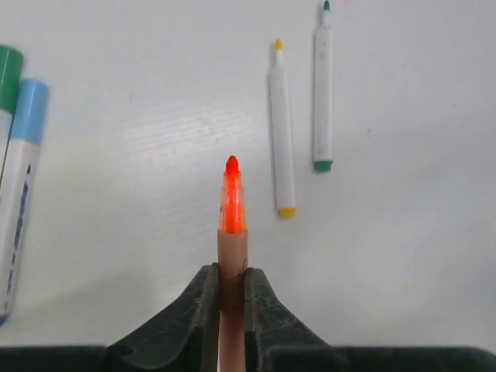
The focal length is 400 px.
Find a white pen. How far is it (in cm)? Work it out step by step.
Position in the image: (324, 33)
Edges: (323, 10), (323, 171)
Apparent span = 171 - 10 = 161 px
Actual span ≈ 10.7 cm
Distance = focal length × actual span / apparent span = 400 × 10.7 / 161 = 26.6 cm
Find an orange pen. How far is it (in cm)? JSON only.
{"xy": [231, 231], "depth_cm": 13.6}
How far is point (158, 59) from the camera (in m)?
0.222
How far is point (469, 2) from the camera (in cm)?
31.9
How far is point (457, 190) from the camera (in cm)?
32.5
